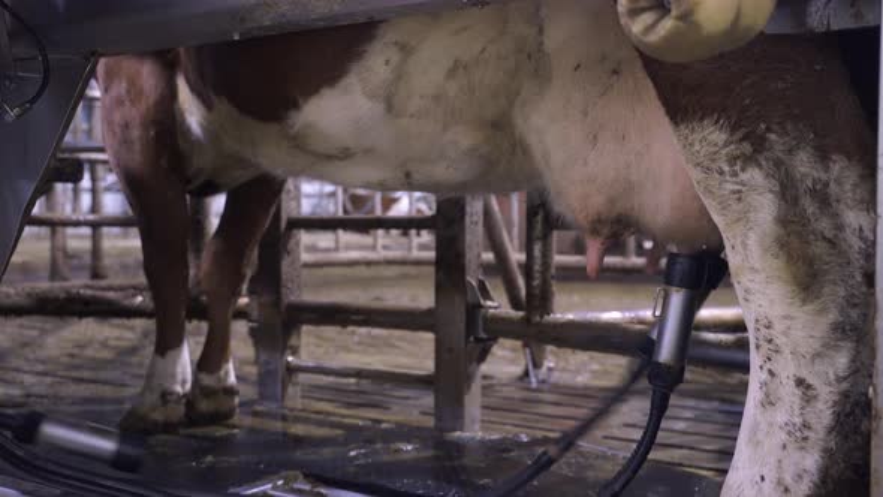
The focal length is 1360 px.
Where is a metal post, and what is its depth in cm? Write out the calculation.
Position in the image: (455, 313)
Edge pixels: (455, 430), (458, 196)
Span in pixels = √((458 − 455)² + (430 − 196)²) = 234 px
Actual span ≈ 53.7 cm
Depth = focal length × actual span / span in pixels = 1360 × 53.7 / 234 = 312.1 cm
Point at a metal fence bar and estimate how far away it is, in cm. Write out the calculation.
Position in the image: (361, 222)
Edge pixels: (288, 222), (434, 222)
Span in pixels = 434 − 288 = 146 px
Actual span ≈ 36.9 cm
Depth = focal length × actual span / span in pixels = 1360 × 36.9 / 146 = 343.7 cm
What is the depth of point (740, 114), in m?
1.991
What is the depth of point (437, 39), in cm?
230.6
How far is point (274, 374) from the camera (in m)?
3.408
